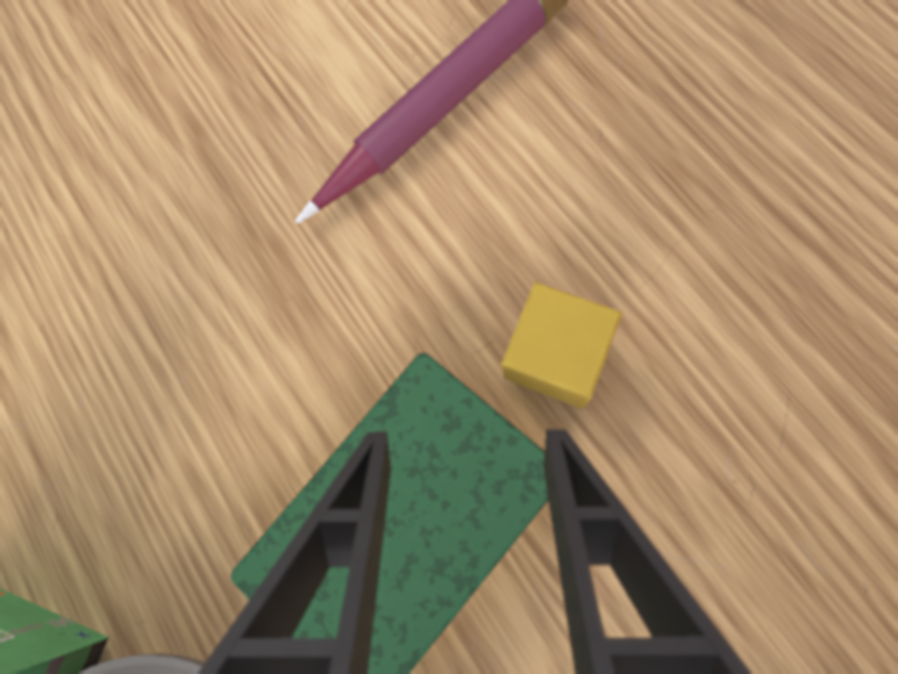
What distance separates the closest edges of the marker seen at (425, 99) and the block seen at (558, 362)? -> 8.0cm.
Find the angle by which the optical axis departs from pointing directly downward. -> 15°.
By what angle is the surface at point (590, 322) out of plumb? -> 90°.
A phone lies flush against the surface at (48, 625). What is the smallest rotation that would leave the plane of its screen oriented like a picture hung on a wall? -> 0°.
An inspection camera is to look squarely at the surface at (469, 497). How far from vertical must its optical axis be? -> 0°.
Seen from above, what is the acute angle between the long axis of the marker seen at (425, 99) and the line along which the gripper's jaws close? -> 43°.
